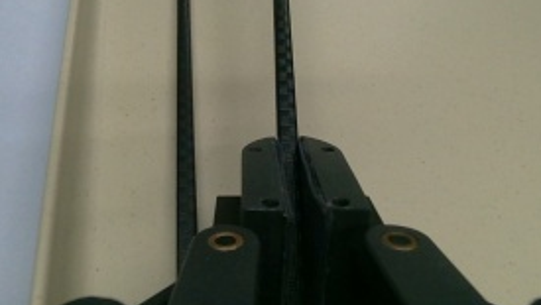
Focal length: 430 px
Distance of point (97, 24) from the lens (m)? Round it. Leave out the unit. 0.15
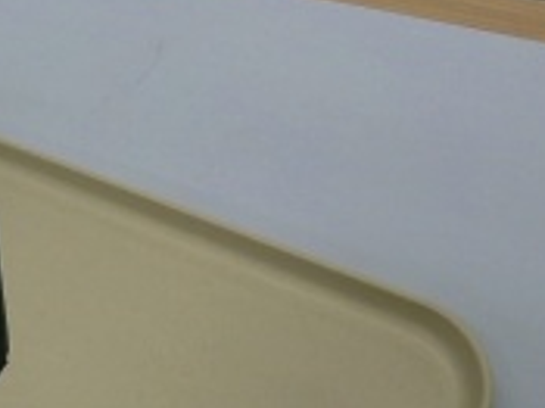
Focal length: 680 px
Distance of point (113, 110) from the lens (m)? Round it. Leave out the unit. 0.37
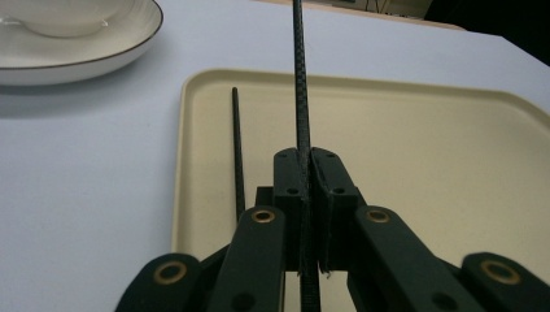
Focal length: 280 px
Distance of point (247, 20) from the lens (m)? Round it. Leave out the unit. 0.36
